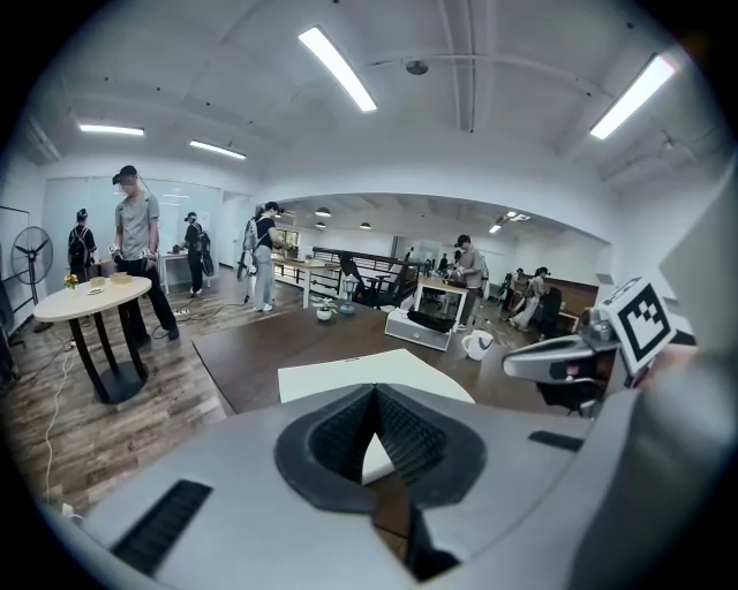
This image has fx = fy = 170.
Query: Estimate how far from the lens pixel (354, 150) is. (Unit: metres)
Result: 2.80 m
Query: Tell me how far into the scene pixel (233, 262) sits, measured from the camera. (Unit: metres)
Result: 4.60 m
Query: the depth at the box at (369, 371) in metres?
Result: 0.37 m
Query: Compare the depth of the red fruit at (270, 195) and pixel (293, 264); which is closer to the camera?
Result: I don't see a red fruit.
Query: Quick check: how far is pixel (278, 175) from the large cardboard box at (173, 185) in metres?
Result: I can't find the large cardboard box in this picture.
